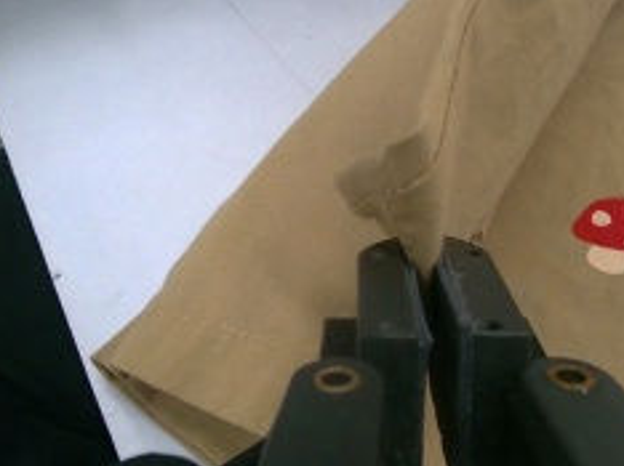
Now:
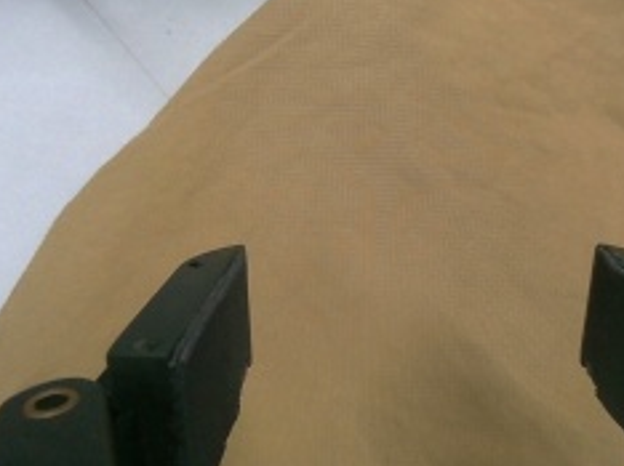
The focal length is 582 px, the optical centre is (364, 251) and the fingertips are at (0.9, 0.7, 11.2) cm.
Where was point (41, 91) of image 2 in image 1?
[198, 85]
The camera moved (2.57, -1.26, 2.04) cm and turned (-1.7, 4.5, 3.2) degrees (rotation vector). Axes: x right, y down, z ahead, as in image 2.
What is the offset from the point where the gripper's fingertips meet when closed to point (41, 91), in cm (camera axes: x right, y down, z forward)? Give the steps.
In image 1: (198, 85)
Lens distortion: small
Corrected for the turn = (198, 85) rotated by (1.7, -4.5, -3.2) degrees = (136, 73)
Parallax in x = 136 - 41 = 95 px
Pixels from centre = 136 - 364 = -228 px
Depth = (focal length * move right - pixels from centre * move ahead) / parallax = (582 * 2.57 - (-228) * 2.04) / 95 = (1495.74 - (-465.12)) / 95 = 1960.86 / 95 = 20.6 cm
Right of the camera = (x - centre x) * depth / focal length = (41 - 364) * 20.6 / 582 = -11.4 cm
Down from the camera = (y - centre y) * depth / focal length = (91 - 251) * 20.6 / 582 = -5.7 cm
From the fingertips = (right, down, depth) - fingertips = (-11.4, -5.7, 20.6) - (0.9, 0.7, 11.2) = (-12.3, -6.4, 9.4) cm
Between the fingers? no
